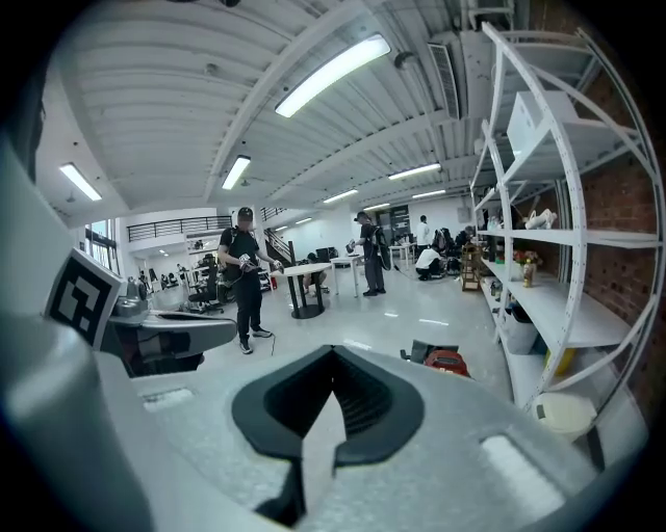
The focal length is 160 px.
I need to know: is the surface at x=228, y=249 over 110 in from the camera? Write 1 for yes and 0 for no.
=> 0
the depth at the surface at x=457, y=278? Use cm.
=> 288.0 cm
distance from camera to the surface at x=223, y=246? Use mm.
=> 1529 mm
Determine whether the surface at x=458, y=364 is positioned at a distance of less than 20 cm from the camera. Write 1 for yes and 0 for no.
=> 0
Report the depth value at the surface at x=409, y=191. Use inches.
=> 178.9 in
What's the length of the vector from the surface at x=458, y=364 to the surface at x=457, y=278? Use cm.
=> 312.1 cm
